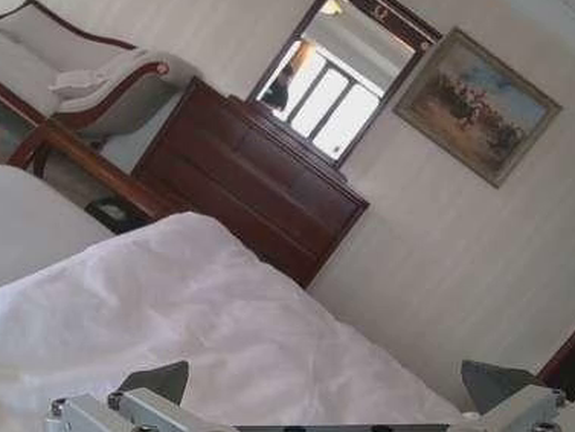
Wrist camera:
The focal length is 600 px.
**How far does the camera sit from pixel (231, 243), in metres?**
Approximately 1.7 meters.

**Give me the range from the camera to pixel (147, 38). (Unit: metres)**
Looks like 3.7 meters.

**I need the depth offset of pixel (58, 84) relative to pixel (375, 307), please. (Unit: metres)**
That's about -0.7 meters.

